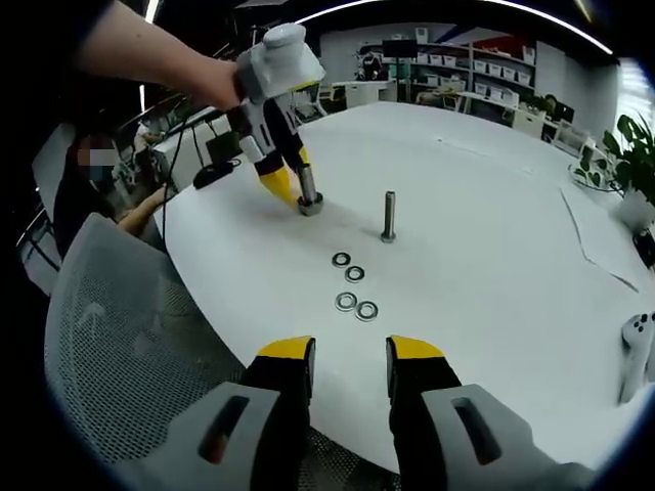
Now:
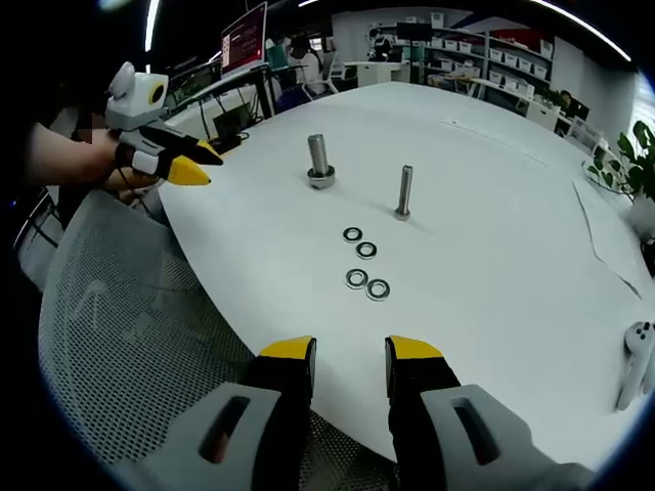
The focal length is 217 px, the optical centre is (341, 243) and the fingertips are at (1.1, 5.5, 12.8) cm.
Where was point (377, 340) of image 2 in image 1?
[371, 355]
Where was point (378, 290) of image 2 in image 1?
[367, 312]
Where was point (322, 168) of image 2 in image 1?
[311, 195]
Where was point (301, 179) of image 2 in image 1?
[290, 206]
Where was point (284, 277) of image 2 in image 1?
[276, 302]
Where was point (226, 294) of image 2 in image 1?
[223, 318]
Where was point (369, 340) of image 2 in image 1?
[364, 357]
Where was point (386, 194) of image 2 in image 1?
[372, 218]
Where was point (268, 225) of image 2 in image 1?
[260, 253]
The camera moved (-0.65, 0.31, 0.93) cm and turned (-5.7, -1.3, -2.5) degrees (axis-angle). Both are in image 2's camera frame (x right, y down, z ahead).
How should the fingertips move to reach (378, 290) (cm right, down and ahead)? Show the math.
In image 1: (367, 312)
Lens distortion: small
With the camera's turn undone = (367, 312) rotated by (5.7, 1.3, 2.5) degrees = (369, 290)
Parallax in x = 369 − 378 = -9 px, too small to triangulate
Depth by eye ≈ 17.6 cm
Right of the camera = (x − centre x) × depth ÷ focal length = (378 − 341) × 17.6 ÷ 217 = 3.0 cm
Down from the camera = (y − centre y) × depth ÷ focal length = (290 − 243) × 17.6 ÷ 217 = 3.8 cm
Offset = (right, down, depth) − fingertips = (3.0, 3.8, 17.6) − (1.1, 5.5, 12.8) = (1.9, -1.7, 4.8) cm
If I closed now, would that point be between the fingertips? no
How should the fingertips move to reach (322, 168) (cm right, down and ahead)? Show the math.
In image 1: (311, 195)
Lens distortion: small
With the camera's turn undone = (311, 195) rotated by (5.7, 1.3, 2.5) degrees = (318, 171)
Parallax in x = 318 − 322 = -4 px, too small to triangulate
Depth by eye ≈ 25.9 cm
Right of the camera ≈ -2.3 cm
Down from the camera ≈ -9.5 cm
Offset = (right, down, depth) − fingertips = (-2.3, -9.5, 25.9) − (1.1, 5.5, 12.8) = (-3.4, -15.0, 13.1) cm
If I closed now, would that point be between the fingertips? no
